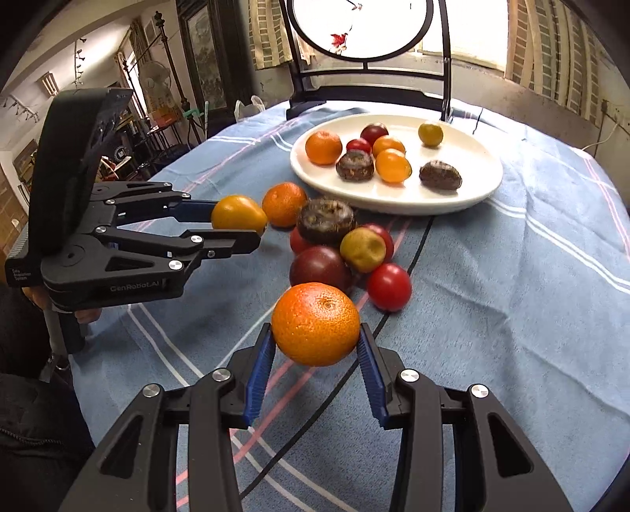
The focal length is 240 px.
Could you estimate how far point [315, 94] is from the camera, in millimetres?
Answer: 469 mm
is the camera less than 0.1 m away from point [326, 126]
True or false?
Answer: false
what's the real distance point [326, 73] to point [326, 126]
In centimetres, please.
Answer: 24.1 cm
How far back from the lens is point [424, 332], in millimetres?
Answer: 141 mm
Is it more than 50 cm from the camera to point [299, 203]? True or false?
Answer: false
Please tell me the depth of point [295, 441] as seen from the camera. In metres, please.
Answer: 0.109 m
